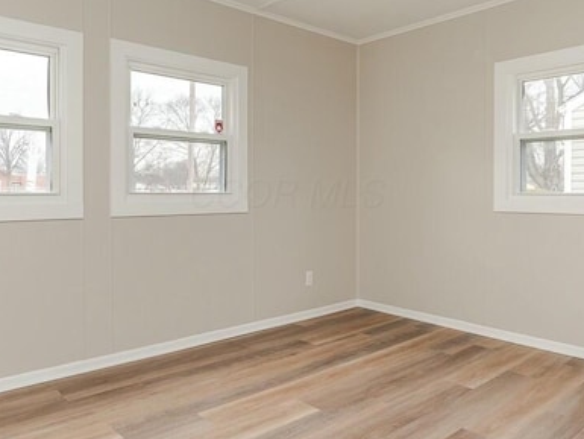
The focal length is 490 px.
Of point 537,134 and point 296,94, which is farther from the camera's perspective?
point 296,94

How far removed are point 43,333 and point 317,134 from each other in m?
2.83

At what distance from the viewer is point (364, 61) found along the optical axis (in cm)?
493

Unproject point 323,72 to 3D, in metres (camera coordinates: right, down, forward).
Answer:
(0.31, -1.43, 4.66)

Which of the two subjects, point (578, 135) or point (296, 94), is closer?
point (578, 135)

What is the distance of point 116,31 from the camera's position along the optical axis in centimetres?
329

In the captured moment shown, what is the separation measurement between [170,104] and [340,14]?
1.71 meters

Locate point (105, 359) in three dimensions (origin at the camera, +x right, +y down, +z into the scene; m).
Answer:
(-1.28, 0.95, 3.38)

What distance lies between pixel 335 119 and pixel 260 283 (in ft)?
5.86

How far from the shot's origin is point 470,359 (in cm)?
357

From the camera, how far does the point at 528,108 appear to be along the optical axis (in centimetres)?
385

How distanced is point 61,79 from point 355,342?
2870 mm

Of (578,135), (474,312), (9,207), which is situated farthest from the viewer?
(474,312)

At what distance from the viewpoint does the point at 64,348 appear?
10.5 feet

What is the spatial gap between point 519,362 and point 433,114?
7.10 feet

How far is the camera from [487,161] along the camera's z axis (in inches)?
159

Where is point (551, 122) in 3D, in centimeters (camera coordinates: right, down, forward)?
(198, -75, 372)

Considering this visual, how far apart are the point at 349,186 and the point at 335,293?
1.10 metres

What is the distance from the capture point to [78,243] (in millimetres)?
3225

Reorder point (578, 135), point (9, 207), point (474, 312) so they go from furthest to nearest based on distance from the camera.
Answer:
point (474, 312)
point (578, 135)
point (9, 207)

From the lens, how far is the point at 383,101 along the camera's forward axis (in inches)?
188

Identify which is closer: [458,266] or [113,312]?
[113,312]

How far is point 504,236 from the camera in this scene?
3983 mm
